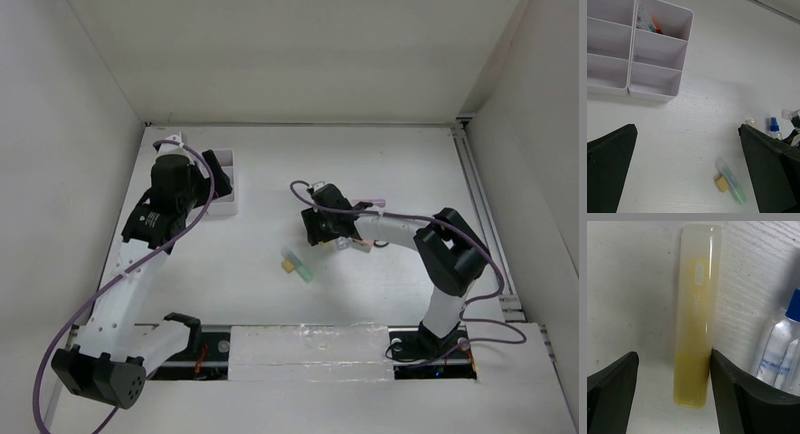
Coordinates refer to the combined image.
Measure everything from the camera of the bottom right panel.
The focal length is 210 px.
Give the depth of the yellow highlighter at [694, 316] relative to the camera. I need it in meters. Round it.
approx. 0.13 meters

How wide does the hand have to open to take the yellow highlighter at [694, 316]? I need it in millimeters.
approx. 24 millimeters

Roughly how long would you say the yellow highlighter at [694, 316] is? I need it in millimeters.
approx. 118 millimeters

